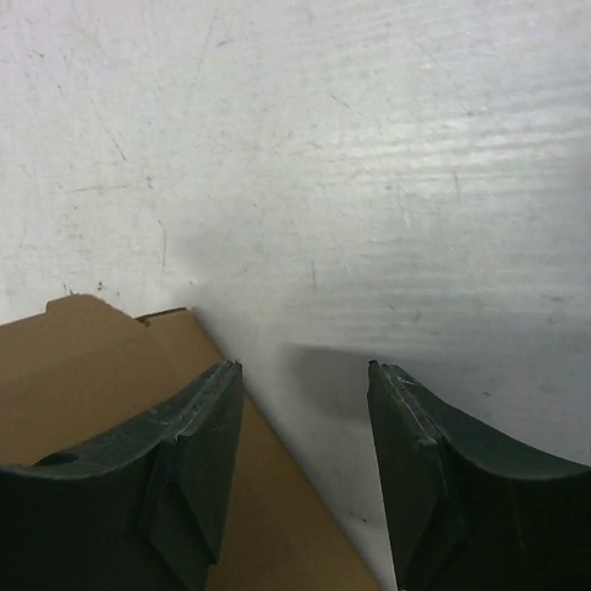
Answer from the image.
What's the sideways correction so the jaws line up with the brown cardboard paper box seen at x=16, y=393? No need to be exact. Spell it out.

Left by three inches.

